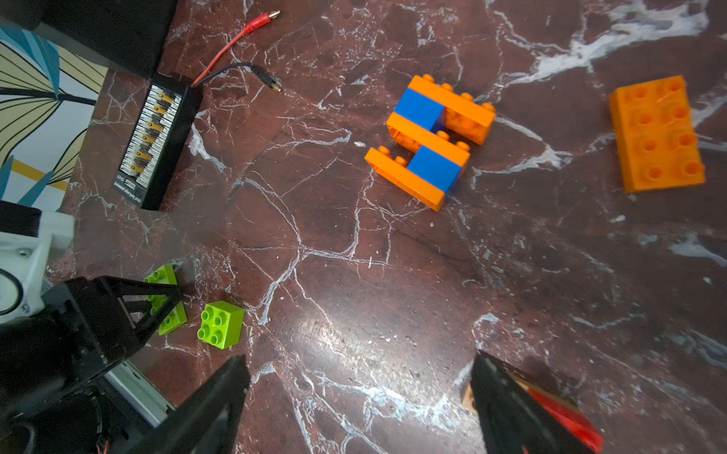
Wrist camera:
Camera distance of the orange brick at (656, 133)? Roughly is fine.
6 inches.
Measure the small lime brick at (220, 324) to the orange brick at (656, 133), straight line. Roughly is fine.
14 inches.
Tell me how far into the scene the small lime brick at (220, 324) sits, measured from the camera. Roughly is fine.
9 inches.
